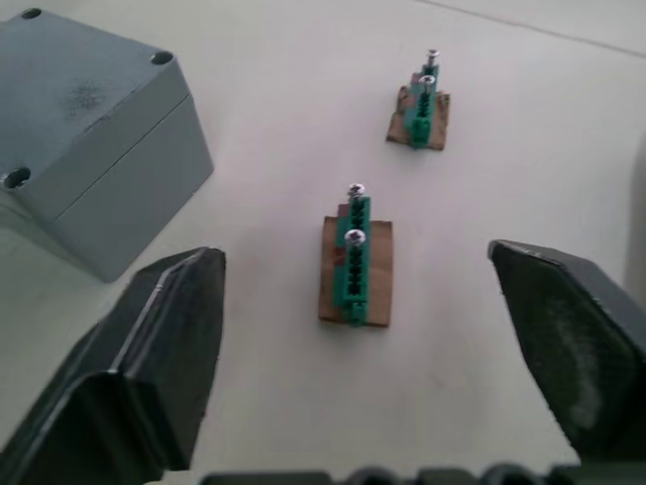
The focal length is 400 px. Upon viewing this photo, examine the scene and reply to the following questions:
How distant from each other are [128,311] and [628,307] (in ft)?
0.265

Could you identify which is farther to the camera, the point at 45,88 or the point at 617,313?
the point at 45,88

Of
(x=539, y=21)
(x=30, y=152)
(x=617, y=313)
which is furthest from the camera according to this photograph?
(x=539, y=21)

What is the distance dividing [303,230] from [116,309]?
9.9 cm

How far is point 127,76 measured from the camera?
0.437ft

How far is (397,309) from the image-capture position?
13.7cm

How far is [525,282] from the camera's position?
0.085 meters

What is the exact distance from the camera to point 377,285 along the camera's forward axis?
13.9 centimetres

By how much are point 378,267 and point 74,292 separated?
0.376ft

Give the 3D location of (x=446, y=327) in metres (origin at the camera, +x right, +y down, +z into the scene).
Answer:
(0.039, 0.029, 0.130)

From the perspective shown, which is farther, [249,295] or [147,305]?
[249,295]

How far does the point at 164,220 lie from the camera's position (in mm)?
165

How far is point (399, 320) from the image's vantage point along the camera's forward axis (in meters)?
0.134

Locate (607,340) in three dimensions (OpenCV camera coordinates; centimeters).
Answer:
(4.3, 1.5, 6.0)

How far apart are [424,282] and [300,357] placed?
0.051 m

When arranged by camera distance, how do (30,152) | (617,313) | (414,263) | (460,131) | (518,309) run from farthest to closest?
(460,131)
(414,263)
(30,152)
(518,309)
(617,313)

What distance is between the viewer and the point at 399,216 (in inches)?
6.30

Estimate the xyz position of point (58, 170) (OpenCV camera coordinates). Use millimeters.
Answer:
(-79, -20, 113)

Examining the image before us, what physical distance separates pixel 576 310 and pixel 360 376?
7.3cm

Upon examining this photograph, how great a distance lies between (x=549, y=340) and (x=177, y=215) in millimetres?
145

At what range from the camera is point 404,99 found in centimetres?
20.0

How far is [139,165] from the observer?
5.56 inches
